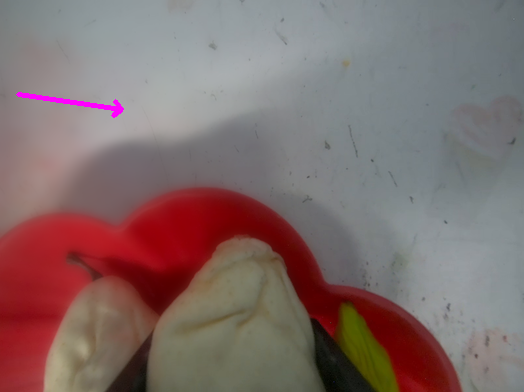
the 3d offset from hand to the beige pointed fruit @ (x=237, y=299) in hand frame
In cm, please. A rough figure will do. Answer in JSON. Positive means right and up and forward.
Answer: {"right_cm": 0, "up_cm": 3, "forward_cm": -1}
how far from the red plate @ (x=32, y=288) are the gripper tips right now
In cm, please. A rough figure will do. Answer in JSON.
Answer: {"result_cm": 10}
